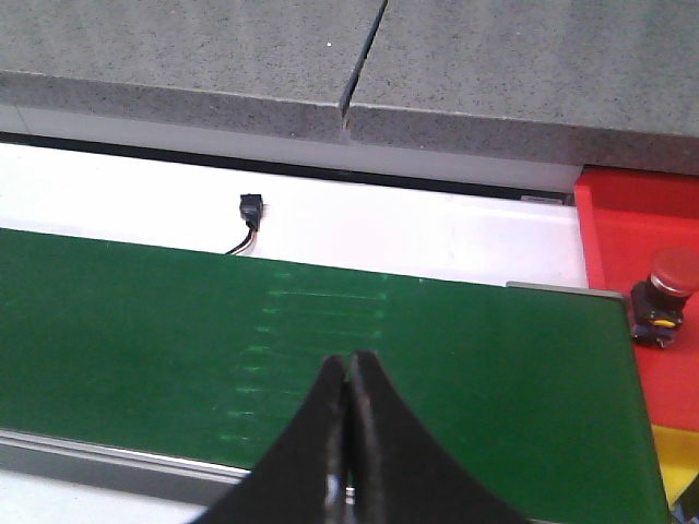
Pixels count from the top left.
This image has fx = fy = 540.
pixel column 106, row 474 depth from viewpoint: 0.323 m.
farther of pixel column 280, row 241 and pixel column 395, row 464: Pixel column 280, row 241.
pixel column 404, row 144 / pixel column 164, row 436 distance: 0.320 m.
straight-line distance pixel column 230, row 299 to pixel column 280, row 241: 0.138 m.
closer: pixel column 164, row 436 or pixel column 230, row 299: Pixel column 164, row 436.
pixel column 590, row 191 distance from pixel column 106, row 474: 0.444 m.
